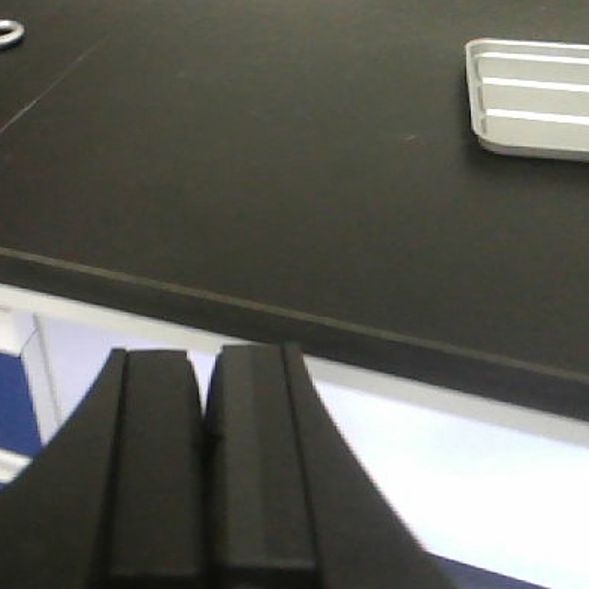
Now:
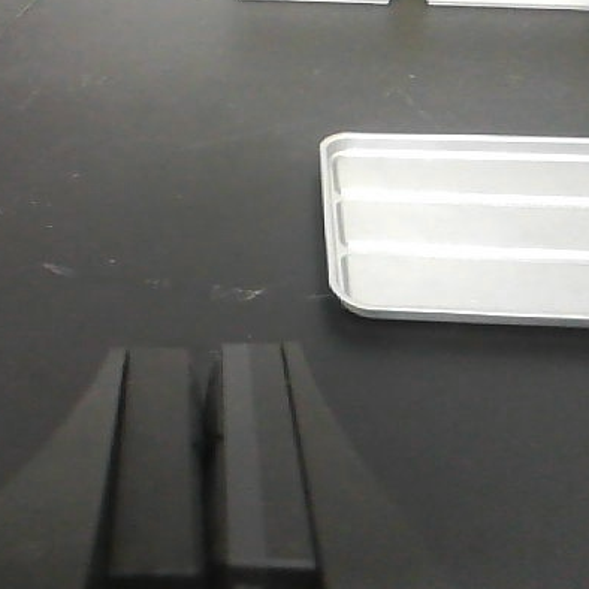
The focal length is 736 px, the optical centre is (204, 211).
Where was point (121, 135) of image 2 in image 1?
[297, 36]
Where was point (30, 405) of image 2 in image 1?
[250, 186]
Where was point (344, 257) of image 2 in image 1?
[483, 119]
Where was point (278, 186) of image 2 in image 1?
[428, 74]
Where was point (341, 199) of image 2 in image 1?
[481, 84]
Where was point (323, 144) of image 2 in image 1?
[468, 45]
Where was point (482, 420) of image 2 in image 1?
[586, 217]
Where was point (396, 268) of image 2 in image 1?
[524, 127]
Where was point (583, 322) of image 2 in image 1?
out of view
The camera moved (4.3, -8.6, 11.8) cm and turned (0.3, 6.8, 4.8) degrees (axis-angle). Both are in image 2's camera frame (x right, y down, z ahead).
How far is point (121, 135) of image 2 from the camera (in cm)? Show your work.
Same point in image 1: (297, 36)
Lens distortion: small
Corrected for the turn = (297, 36) rotated by (-0.3, -6.8, -4.8) degrees = (195, 38)
Parallax in y = 38 − 135 = -97 px
Pixels from centre = 38 − 211 = -173 px
Depth = (focal length × move down − pixels from centre × move ahead) / parallax = (736 × (-8.6) − (-173) × 11.8) / (-97) = (-6329.6 − (-2041.4)) / (-97) = -4288.2 / (-97) = 44.2 cm
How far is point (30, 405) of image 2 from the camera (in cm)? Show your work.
Same point in image 1: (250, 186)
Lens distortion: small
Corrected for the turn = (250, 186) rotated by (-0.3, -6.8, -4.8) degrees = (161, 190)
Parallax in y = 190 − 405 = -215 px
Pixels from centre = 190 − 211 = -21 px
Depth = (focal length × move down − pixels from centre × move ahead) / parallax = (736 × (-8.6) − (-21) × 11.8) / (-215) = (-6329.6 − (-247.8)) / (-215) = -6081.8 / (-215) = 28.3 cm
